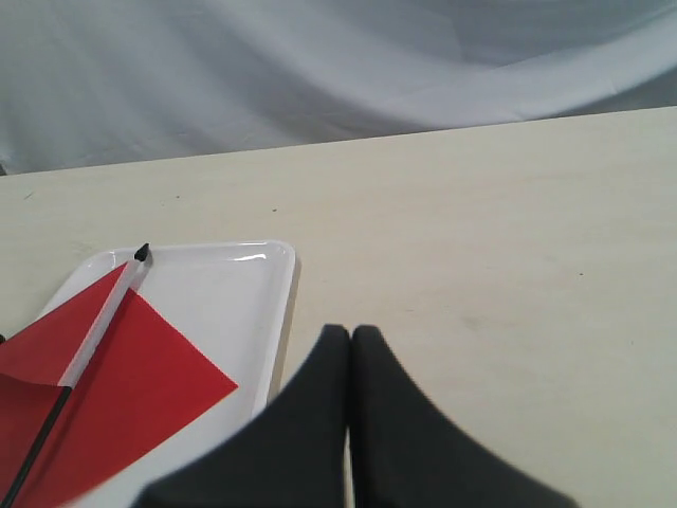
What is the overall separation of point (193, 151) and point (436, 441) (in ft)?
4.220

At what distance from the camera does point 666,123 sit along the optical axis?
0.643m

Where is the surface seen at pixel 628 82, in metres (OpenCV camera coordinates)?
(0.690, -0.356, 1.246)

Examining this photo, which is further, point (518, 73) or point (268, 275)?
point (518, 73)

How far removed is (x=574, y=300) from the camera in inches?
15.55

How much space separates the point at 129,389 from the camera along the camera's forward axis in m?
0.360

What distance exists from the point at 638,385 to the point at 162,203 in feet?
1.596

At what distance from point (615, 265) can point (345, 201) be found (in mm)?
260

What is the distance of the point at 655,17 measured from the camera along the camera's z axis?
1158 millimetres

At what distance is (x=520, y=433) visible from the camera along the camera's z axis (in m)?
0.306

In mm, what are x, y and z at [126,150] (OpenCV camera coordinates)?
(-518, -201, 1290)

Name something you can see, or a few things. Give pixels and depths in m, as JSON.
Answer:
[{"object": "red flag", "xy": [117, 382], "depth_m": 0.367}, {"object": "tray", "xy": [249, 291], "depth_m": 0.437}]

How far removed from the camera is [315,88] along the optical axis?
120.6cm

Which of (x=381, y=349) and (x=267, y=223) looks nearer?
(x=381, y=349)

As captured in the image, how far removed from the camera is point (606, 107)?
50.33 inches

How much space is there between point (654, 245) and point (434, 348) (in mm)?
221

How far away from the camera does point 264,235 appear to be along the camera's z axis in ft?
1.688

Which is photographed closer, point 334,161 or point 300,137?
point 334,161
